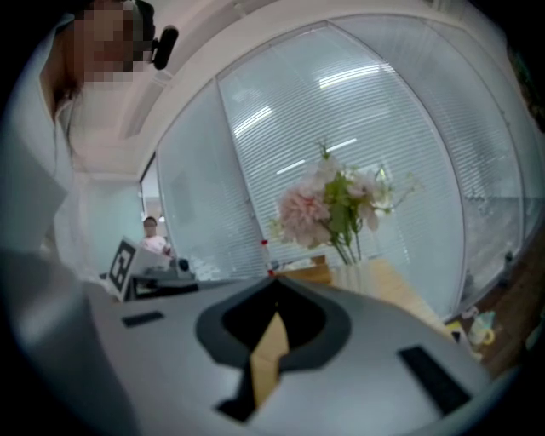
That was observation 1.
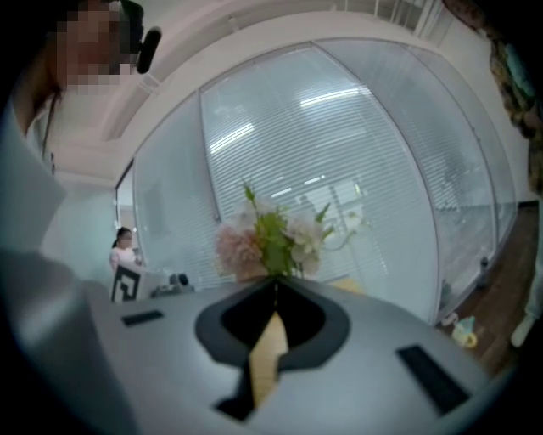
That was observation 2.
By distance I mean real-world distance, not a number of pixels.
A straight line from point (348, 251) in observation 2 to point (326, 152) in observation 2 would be 18.2 in long.
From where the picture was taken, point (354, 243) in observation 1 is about 19.4 in away.
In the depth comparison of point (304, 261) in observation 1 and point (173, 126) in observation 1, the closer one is point (304, 261) in observation 1.
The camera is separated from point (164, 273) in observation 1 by 4.5 in.
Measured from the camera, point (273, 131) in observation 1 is 23.8 in away.
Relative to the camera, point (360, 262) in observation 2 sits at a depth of 19.4 in.
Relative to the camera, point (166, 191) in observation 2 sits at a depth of 30.2 in.
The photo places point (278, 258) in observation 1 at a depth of 26.0 in.
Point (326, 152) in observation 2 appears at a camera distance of 21.1 in.
